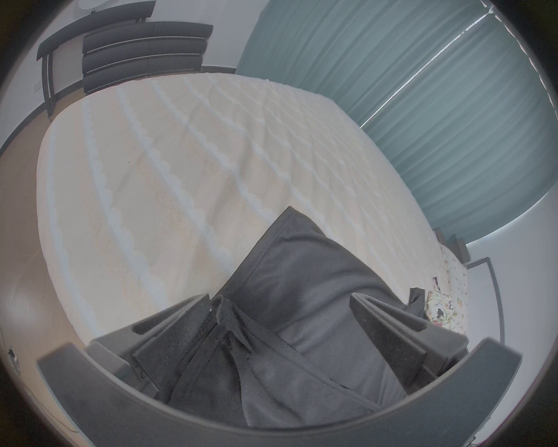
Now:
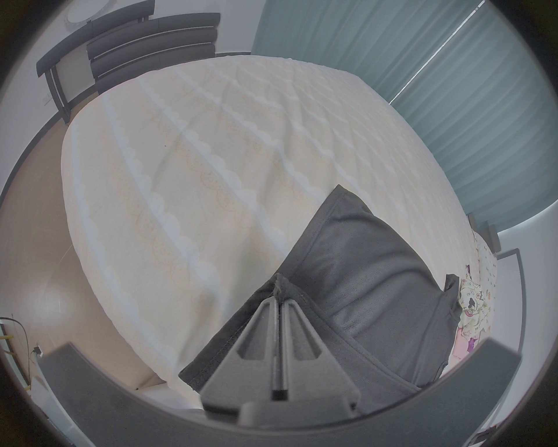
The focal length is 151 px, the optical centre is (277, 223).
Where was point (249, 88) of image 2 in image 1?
[218, 109]
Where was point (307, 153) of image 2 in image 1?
[263, 175]
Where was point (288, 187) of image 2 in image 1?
[239, 208]
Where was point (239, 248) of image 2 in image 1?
[186, 265]
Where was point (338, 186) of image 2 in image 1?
[289, 207]
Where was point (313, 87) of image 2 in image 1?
[283, 110]
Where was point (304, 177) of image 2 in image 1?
[256, 198]
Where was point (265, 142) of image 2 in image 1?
[222, 164]
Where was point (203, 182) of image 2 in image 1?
[158, 200]
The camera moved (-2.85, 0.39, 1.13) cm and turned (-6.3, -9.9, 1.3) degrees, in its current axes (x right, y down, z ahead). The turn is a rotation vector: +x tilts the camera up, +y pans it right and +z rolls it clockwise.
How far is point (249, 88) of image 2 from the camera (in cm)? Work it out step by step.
In image 1: (218, 109)
Lens distortion: too large to triangulate
Depth ≈ 22.8 cm
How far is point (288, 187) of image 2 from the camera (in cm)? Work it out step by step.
In image 1: (239, 208)
Lens distortion: small
Corrected for the turn = (239, 208) rotated by (6.3, 9.9, -1.3) degrees = (265, 192)
Shift in x = 265 - 288 = -23 px
Pixels from centre = 265 - 277 = -12 px
Depth = (focal length * move right - pixels from centre * move ahead) / shift = (151 * (-2.85) - (-12) * 1.13) / (-23) = (-430.35 - (-13.56)) / (-23) = -416.79 / (-23) = 18.1 cm
